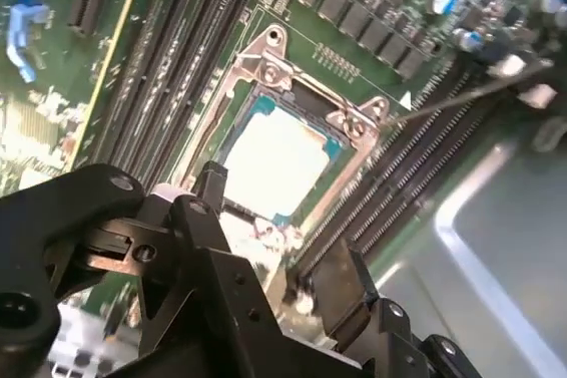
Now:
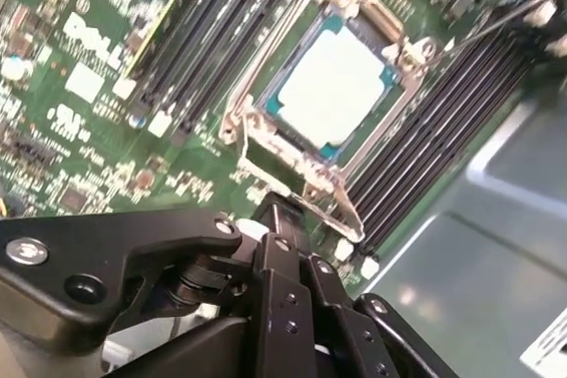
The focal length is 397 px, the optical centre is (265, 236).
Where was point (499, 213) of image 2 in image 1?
[451, 285]
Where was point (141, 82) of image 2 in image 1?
hidden
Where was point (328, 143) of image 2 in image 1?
[277, 214]
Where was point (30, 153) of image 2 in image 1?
hidden
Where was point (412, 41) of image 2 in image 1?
[358, 104]
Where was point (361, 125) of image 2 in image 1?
[313, 188]
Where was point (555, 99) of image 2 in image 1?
[531, 149]
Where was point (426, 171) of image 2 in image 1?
[389, 222]
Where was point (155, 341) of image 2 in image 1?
hidden
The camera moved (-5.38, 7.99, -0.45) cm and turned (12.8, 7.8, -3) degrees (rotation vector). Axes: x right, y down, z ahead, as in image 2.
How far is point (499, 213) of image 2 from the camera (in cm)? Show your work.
Match in image 1: (451, 285)
Lens distortion: small
With the camera's turn undone = (451, 285) rotated by (-12.8, -7.8, 3) degrees = (392, 383)
Disparity in y = 383 - 213 = 170 px
Pixels from centre = 383 - 236 = 147 px
Depth = (focal length * move down - pixels from centre * move ahead) / disparity = (397 * 7.99 - 147 * (-0.45)) / 170 = (3172.03 - (-66.15)) / 170 = 3238.18 / 170 = 19.0 cm
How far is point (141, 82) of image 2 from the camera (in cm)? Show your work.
Match in image 1: hidden, so can't triangulate
Depth by eye: about 17.9 cm
